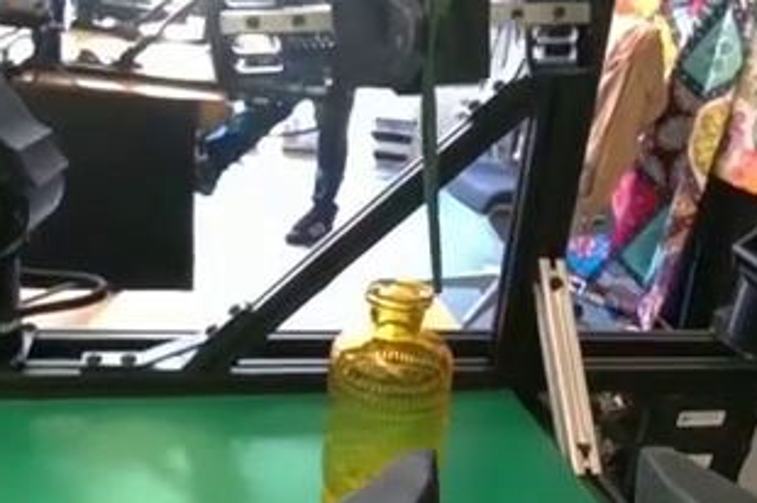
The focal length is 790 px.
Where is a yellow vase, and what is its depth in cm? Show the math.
Location: (387, 391)
Edges: (329, 390), (451, 401)
Size in the image = √((451 − 329)² + (401 − 390)²) = 122 px
Real size ≈ 6.3 cm
Depth = focal length × real size ÷ size in the image = 790 × 6.3 ÷ 122 = 40.8 cm
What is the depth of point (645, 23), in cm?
273.8
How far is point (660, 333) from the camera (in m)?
0.710
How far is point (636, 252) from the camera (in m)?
3.014
